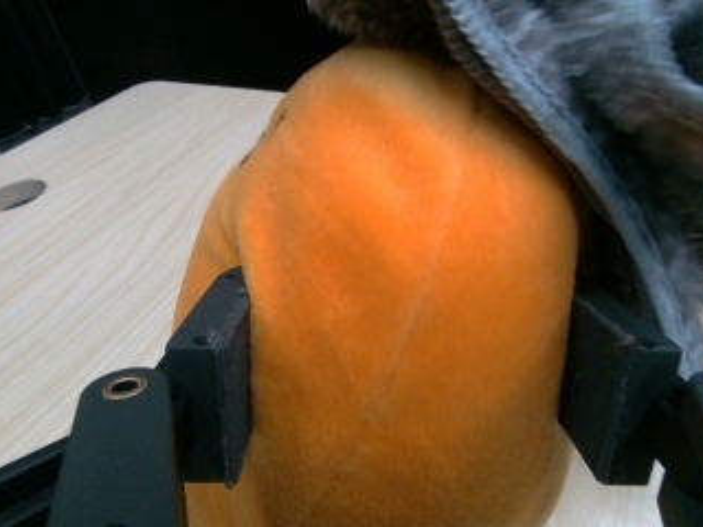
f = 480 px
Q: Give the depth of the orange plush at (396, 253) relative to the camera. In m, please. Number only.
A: 0.07
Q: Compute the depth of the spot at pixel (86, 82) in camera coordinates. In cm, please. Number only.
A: 132
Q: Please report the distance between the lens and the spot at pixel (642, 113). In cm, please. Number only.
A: 8
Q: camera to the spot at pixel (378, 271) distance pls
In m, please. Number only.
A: 0.07
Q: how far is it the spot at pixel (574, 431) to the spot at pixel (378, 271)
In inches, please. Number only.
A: 2
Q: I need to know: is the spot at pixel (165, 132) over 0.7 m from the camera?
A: No.
